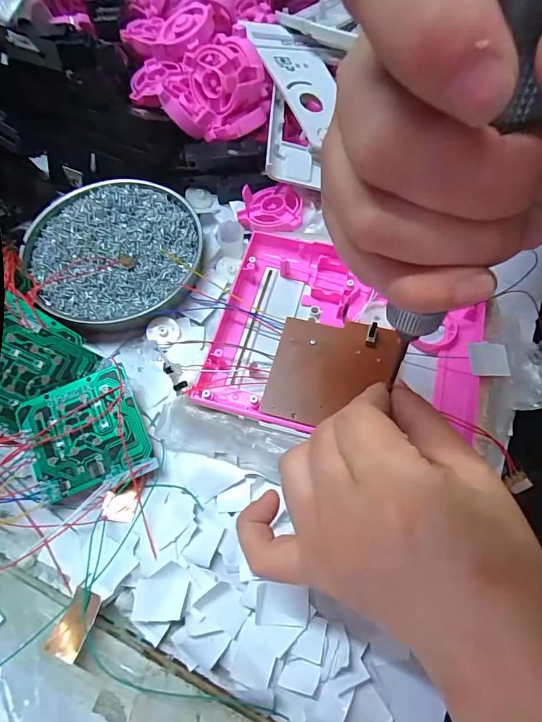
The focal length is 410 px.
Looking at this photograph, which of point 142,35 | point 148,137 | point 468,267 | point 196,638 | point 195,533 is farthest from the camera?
point 142,35

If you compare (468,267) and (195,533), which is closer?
(468,267)

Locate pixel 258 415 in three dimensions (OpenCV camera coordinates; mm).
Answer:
(-7, 31, 237)

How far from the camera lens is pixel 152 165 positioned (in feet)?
1.086

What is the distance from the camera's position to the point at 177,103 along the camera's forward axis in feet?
1.063

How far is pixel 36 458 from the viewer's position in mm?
252

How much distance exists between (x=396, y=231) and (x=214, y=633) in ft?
0.735

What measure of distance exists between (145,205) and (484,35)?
311 mm

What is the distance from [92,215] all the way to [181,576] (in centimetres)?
27.8

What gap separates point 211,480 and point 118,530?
6.2 centimetres

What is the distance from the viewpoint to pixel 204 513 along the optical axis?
0.821 ft

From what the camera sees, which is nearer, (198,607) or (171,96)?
(198,607)

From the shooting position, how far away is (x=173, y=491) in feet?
0.840

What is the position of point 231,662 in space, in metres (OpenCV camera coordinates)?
(-0.021, 0.162, 0.219)

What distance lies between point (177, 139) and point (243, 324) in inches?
6.83

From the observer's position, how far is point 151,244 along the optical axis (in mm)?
331

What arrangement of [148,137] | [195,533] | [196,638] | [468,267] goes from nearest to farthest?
[468,267]
[196,638]
[195,533]
[148,137]

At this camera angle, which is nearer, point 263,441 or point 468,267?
point 468,267

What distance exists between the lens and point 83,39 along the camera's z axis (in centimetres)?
37.4

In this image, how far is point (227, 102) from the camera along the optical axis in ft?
1.107

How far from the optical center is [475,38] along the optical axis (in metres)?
0.072

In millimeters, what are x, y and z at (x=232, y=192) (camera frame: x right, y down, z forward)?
(-33, -146, 355)

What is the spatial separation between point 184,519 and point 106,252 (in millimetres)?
215
